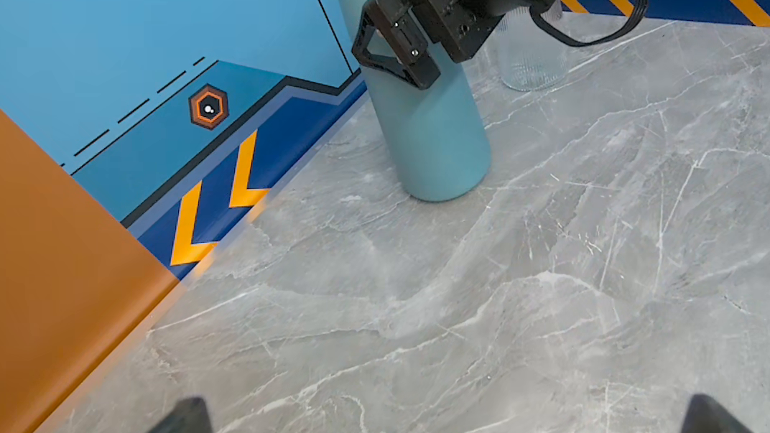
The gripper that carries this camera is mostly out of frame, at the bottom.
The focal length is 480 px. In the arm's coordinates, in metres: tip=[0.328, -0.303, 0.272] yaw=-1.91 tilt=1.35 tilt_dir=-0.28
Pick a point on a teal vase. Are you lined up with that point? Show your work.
Teal vase: pixel (432, 143)
Where the gripper would land, going straight down: below the picture
Gap right in the picture ≈ -0.056 m
Gap up in the picture ≈ 0.299 m
Picture right, in the arm's axes = (cos(yaw), sin(yaw)) = (cos(-1.91), sin(-1.91)) = (-0.333, -0.943)
Picture up, in the arm's axes = (-sin(yaw), cos(yaw)) = (0.943, -0.333)
Move = gap right · picture right + gap up · picture up = -0.056 · (-0.333, -0.943) + 0.299 · (0.943, -0.333) = (0.301, -0.047) m
Target = tip + move = (0.328, -0.303) + (0.301, -0.047) = (0.629, -0.350) m
Distance to move = √(0.301² + (-0.047)²) = 0.305 m
Lined up (within 0.02 m)? 0.305 ≥ 0.02, so no
